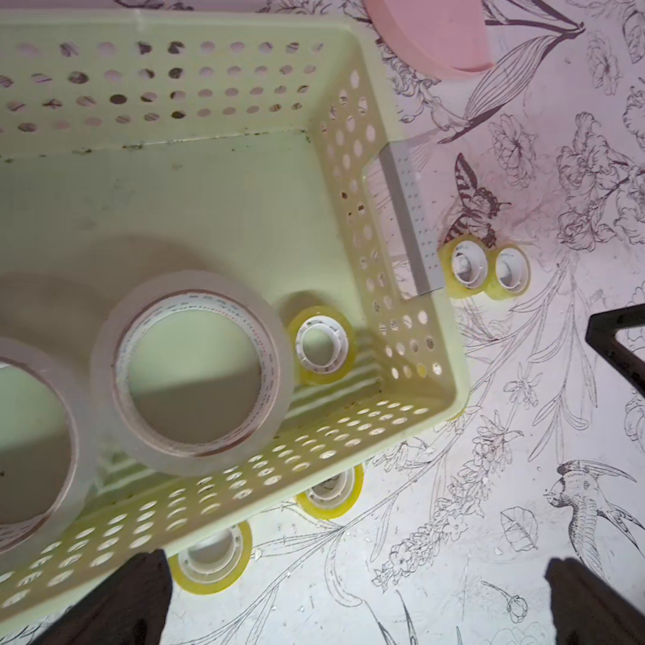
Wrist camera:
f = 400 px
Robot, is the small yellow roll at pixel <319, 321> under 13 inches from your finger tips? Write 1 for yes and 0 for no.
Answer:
1
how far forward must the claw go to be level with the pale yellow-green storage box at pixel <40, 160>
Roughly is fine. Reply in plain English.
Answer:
Still 7 inches.
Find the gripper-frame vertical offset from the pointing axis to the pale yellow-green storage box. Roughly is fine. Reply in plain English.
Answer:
It's 3 inches up.
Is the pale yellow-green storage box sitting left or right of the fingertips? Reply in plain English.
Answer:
The pale yellow-green storage box? left.
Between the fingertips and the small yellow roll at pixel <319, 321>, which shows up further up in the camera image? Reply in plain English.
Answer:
The small yellow roll at pixel <319, 321> is further up in the camera image.
